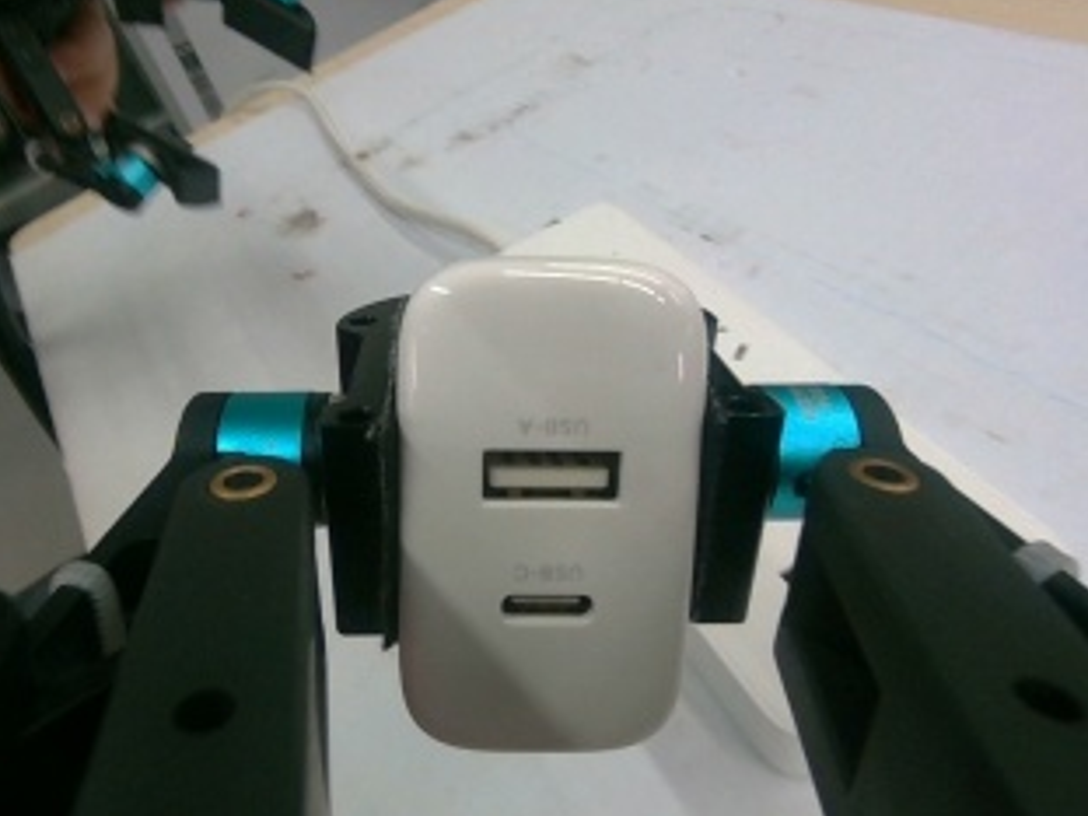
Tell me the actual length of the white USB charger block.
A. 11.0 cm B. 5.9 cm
B
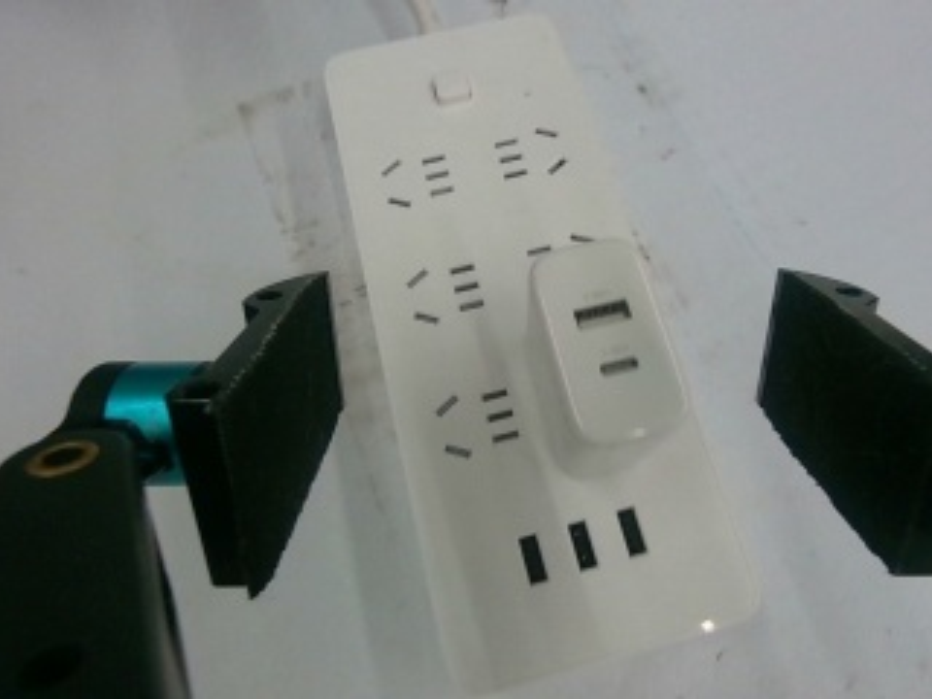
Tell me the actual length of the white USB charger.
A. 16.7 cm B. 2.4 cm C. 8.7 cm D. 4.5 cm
D
